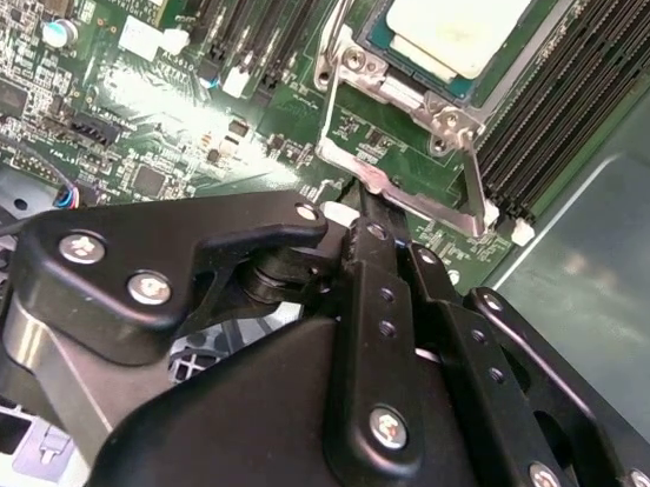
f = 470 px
Input: please estimate depth for the spot at pixel column 153, row 337
Reply in plain English.
Output: Estimated at 6.7 centimeters.
Input: Seen from the camera, which is farther off, the spot at pixel column 87, row 192 or the spot at pixel column 508, row 25? Reply in plain English.
Output: the spot at pixel column 87, row 192
Input: Who's farther from the camera here, the spot at pixel column 127, row 118 or the spot at pixel column 472, row 392? Reply in plain English.
Output: My answer is the spot at pixel column 127, row 118.
Input: Can you tell how far the spot at pixel column 535, row 238 is from the camera? Reply in plain English.
Output: Maybe 21.4 centimeters.
Input: Distance of the spot at pixel column 289, row 218 from camera < 8.1 centimeters?
Output: no
Input: The spot at pixel column 127, row 118 is how far from the spot at pixel column 472, row 392? Reply in plain English.
Output: Roughly 16.6 centimeters.
